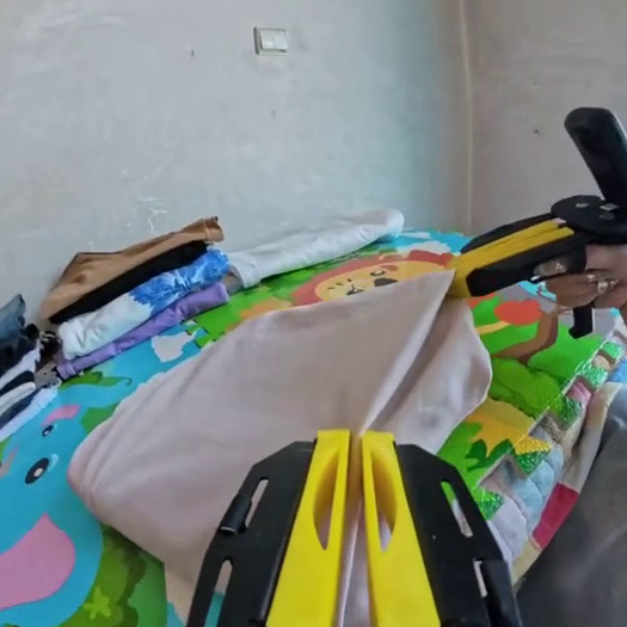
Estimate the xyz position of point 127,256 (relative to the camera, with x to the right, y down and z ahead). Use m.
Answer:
(-0.422, -0.154, 0.730)

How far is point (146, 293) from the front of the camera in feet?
1.938

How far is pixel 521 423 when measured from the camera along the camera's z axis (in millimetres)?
240

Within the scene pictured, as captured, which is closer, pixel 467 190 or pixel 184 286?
pixel 184 286

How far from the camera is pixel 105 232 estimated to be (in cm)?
82.8

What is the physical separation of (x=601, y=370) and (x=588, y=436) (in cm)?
8.6

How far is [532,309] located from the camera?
0.414 metres

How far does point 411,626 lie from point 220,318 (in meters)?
0.612

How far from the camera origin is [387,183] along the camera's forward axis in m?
1.382

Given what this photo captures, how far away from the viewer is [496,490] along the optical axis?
0.632ft

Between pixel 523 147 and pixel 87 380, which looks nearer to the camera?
pixel 87 380

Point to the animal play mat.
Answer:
[10, 559]

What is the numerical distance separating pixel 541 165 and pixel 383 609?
188.7 centimetres

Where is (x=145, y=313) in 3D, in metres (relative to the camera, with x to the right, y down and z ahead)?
(-0.309, -0.016, 0.595)

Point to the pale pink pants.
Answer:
(284, 385)

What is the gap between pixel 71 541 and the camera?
0.704 ft

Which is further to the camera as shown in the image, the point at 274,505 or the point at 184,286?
the point at 184,286

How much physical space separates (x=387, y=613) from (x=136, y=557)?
249mm

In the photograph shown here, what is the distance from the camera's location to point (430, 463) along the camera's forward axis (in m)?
0.089
